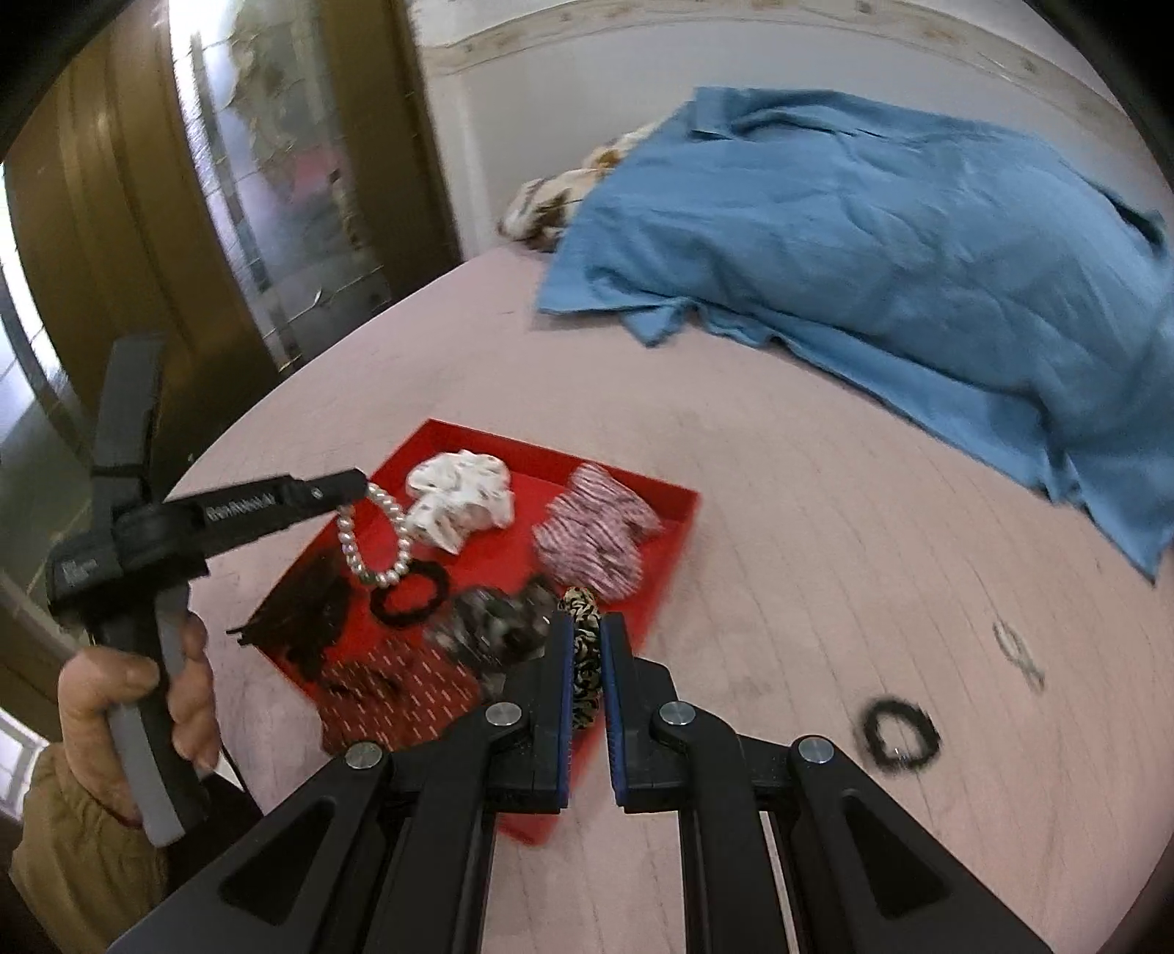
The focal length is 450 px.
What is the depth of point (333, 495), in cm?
20.3
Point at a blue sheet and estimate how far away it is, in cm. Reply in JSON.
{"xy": [882, 219], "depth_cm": 33.0}
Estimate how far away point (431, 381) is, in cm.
47.5
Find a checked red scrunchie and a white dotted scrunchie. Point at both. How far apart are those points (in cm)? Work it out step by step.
Checked red scrunchie: pixel (595, 532), depth: about 27.4 cm
White dotted scrunchie: pixel (461, 499), depth: about 28.0 cm
Difference across the image: about 8.7 cm
Depth difference = 28.0 - 27.4 = 0.6 cm
Straight-line distance = sqrt(difference across the image^2 + depth difference^2) = sqrt(8.7^2 + 0.6^2) = 8.7 cm
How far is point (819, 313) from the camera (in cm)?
42.2
